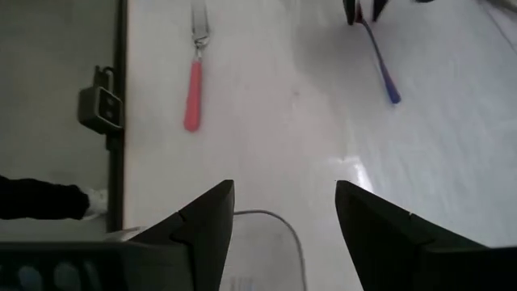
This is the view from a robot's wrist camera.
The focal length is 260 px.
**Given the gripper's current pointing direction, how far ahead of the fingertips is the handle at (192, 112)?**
9.3 inches

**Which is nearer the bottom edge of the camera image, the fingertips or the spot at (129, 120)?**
the fingertips

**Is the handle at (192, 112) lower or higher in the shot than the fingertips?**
higher

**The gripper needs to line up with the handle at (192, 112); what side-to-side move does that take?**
3.9 inches left

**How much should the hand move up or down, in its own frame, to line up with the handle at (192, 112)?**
0.8 inches down

